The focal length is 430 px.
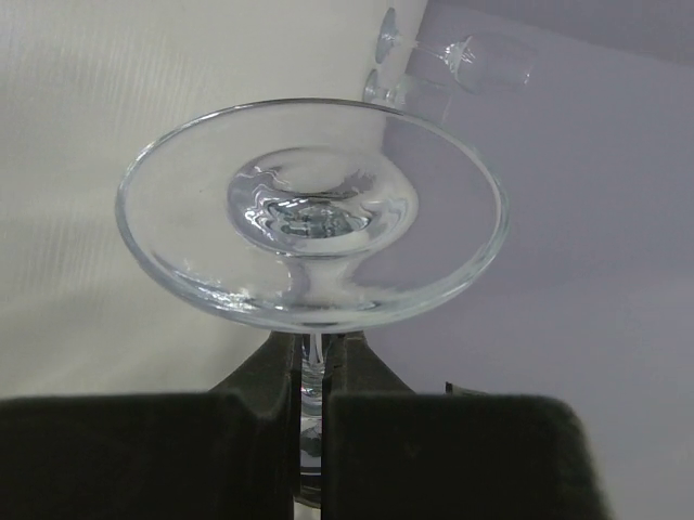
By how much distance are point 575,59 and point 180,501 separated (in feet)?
3.234

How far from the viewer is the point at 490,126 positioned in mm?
853

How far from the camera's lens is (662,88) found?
77.7cm

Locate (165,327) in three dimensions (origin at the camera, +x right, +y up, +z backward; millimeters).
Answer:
(-119, -40, -273)

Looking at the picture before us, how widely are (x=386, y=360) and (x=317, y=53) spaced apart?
0.726m

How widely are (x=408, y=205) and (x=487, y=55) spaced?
19.53 inches

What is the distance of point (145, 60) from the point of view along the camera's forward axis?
0.580ft

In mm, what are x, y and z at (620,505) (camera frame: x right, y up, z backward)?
(564, -500, -873)

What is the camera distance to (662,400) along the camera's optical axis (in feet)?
2.733

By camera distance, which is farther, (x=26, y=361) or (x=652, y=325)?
(x=652, y=325)

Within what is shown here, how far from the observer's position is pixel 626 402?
33.49 inches

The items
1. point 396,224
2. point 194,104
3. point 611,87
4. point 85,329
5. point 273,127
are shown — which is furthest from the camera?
point 611,87

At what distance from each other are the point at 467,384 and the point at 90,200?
2.875 feet

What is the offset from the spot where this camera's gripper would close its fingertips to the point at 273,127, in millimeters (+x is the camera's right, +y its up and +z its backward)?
(-23, 71, -12)

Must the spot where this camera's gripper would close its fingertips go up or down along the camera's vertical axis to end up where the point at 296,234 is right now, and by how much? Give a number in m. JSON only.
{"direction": "up", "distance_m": 0.028}

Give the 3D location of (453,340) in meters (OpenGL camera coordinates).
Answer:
(0.225, -0.164, -0.920)

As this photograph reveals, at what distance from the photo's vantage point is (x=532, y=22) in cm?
79.2

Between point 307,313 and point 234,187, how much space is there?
5.7 centimetres

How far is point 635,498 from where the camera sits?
866 millimetres

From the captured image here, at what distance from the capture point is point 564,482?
29mm

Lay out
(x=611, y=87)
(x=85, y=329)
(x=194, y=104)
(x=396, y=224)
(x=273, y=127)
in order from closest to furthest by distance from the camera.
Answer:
(x=396, y=224) → (x=273, y=127) → (x=85, y=329) → (x=194, y=104) → (x=611, y=87)

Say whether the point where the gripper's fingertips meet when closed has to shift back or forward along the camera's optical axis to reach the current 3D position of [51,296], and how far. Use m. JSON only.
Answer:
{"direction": "forward", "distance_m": 0.023}

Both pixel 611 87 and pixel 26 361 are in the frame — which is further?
pixel 611 87

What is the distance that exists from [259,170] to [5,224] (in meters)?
0.087

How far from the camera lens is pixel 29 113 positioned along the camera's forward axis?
13.7cm

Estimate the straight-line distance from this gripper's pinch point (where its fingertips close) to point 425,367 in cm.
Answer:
83.8

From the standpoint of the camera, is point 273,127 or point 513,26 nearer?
point 273,127
